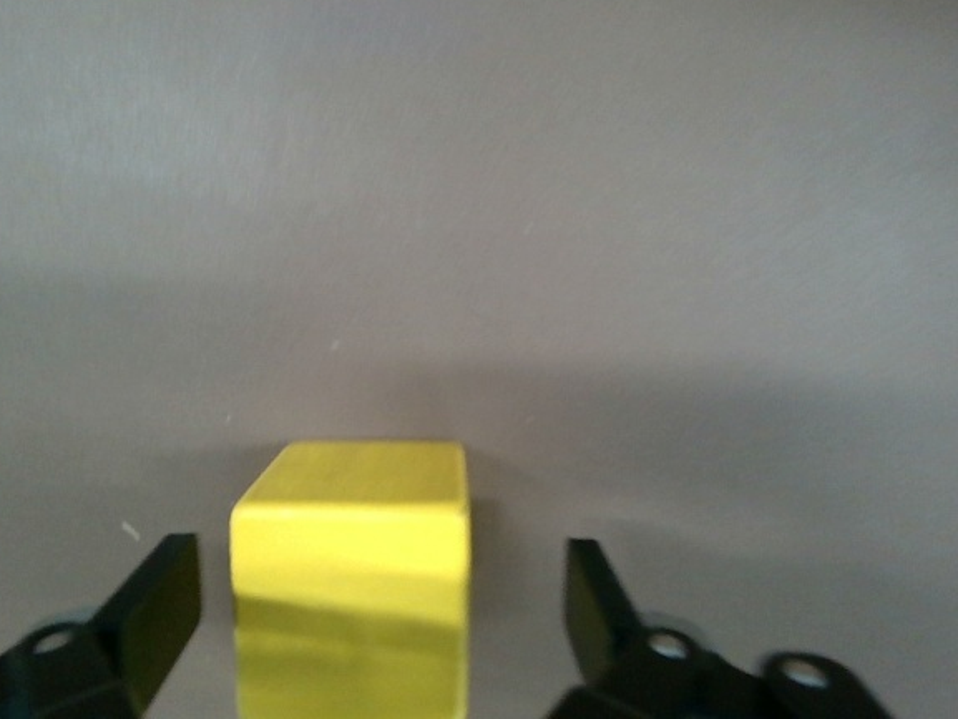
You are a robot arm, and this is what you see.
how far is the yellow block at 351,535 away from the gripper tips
40 millimeters

